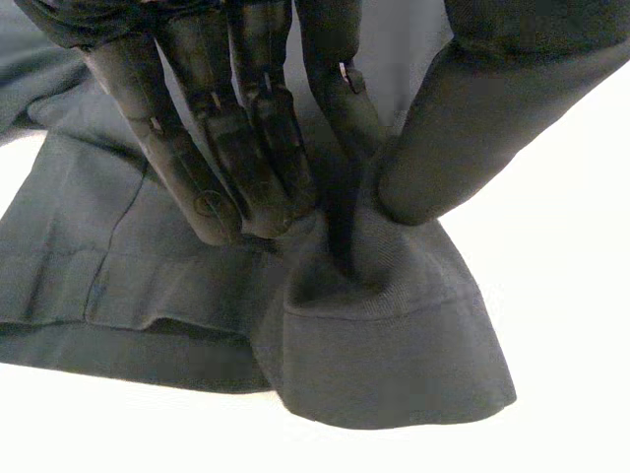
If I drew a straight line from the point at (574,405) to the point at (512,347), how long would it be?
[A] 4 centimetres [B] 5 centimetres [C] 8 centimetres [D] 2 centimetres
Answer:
[A]
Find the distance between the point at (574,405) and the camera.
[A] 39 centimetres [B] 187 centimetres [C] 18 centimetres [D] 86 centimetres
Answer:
[C]
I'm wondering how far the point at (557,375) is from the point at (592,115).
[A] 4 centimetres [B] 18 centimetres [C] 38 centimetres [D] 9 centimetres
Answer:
[B]
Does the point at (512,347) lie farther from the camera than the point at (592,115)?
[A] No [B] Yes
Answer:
[A]
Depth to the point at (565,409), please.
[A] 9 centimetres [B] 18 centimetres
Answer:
[B]
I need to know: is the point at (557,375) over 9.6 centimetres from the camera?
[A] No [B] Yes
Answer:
[B]
